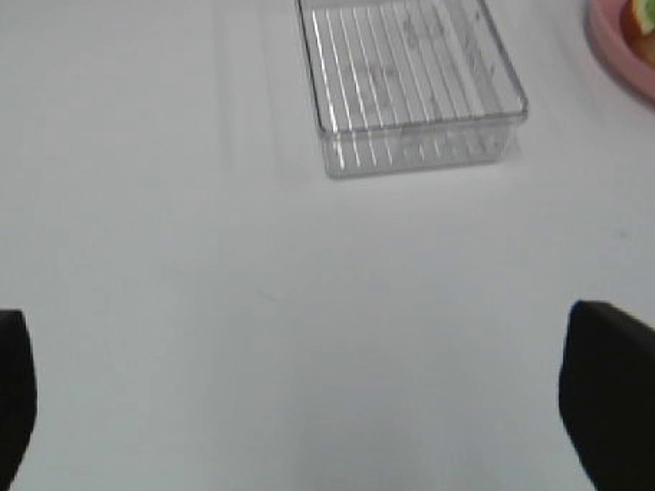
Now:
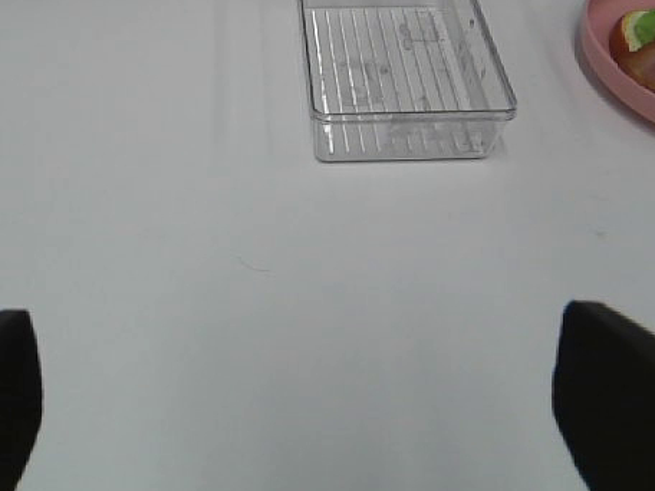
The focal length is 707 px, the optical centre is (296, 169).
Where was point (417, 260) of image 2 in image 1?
[436, 275]
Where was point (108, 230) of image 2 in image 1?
[124, 267]
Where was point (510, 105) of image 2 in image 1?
[522, 105]
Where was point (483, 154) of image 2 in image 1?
[497, 156]
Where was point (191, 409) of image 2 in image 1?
[221, 450]
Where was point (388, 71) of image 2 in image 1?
[394, 72]
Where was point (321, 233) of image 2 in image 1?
[337, 253]
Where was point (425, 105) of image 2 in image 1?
[435, 108]
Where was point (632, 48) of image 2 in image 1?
[645, 29]
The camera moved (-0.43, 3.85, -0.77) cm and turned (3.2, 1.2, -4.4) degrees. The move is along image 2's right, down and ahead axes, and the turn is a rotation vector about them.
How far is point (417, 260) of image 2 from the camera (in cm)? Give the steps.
In image 1: (436, 275)
Lens distortion: small
Corrected for the turn = (436, 275) rotated by (-3.2, -1.2, 4.4) degrees = (412, 325)
Parallax in y = 325 - 260 = 65 px
Pixels from centre = 325 - 169 = 156 px
Depth = (focal length * move down - pixels from centre * move ahead) / parallax = (707 * 3.85 - 156 * (-0.77)) / 65 = (2721.95 - (-120.12)) / 65 = 2842.07 / 65 = 43.7 cm
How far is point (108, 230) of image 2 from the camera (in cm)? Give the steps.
In image 1: (124, 267)
Lens distortion: small
Corrected for the turn = (124, 267) rotated by (-3.2, -1.2, 4.4) degrees = (98, 294)
Parallax in y = 294 - 230 = 64 px
Pixels from centre = 294 - 169 = 125 px
Depth = (focal length * move down - pixels from centre * move ahead) / parallax = (707 * 3.85 - 125 * (-0.77)) / 64 = (2721.95 - (-96.25)) / 64 = 2818.2 / 64 = 44.0 cm
